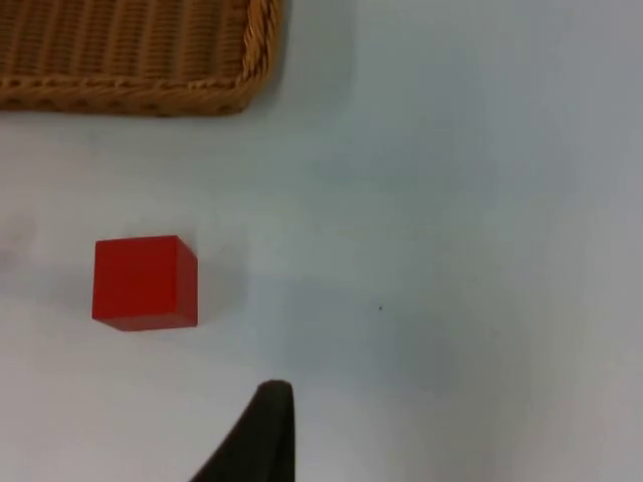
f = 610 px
To fit around the cube @ (x=146, y=282), the fingers should spread 64mm.
